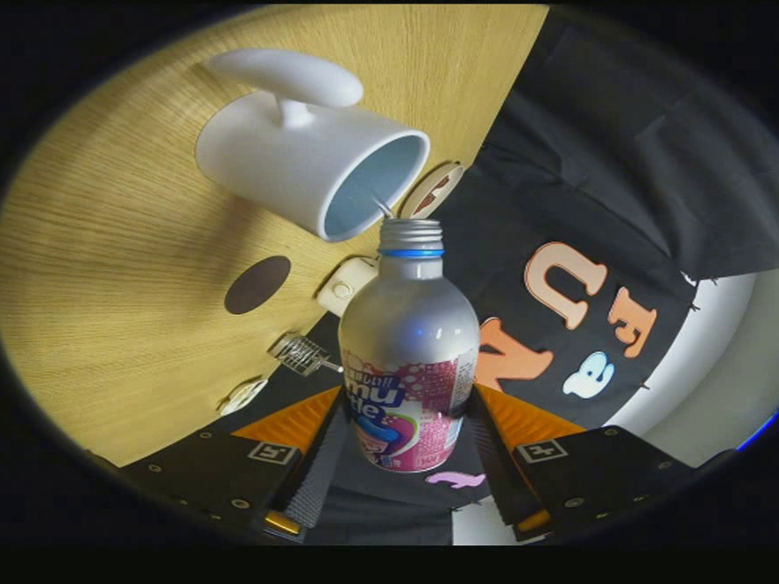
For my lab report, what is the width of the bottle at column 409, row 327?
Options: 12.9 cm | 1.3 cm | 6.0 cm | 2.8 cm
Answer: 6.0 cm
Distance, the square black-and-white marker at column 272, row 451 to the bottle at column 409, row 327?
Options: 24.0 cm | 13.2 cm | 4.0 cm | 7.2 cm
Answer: 7.2 cm
